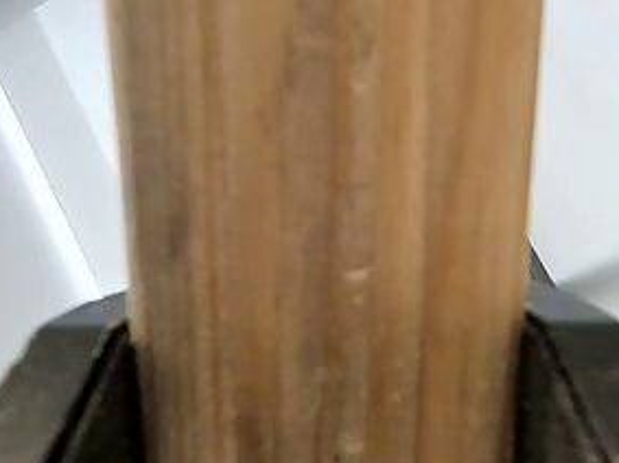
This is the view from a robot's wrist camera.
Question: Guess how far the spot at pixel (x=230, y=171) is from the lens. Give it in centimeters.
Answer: Approximately 6.7cm.

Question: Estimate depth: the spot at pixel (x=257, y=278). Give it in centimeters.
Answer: Depth: 6.8cm.

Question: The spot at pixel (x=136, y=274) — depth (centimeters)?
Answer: Close to 7.0cm.

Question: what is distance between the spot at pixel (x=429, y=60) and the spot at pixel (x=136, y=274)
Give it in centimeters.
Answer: It comes to 3.7cm.

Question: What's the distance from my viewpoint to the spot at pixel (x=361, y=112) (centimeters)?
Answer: 6.6cm.

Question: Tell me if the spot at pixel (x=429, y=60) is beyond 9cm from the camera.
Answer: No.

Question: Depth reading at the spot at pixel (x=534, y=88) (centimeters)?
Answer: Its depth is about 6.8cm.

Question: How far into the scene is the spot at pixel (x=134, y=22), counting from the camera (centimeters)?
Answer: The depth is 6.7cm.

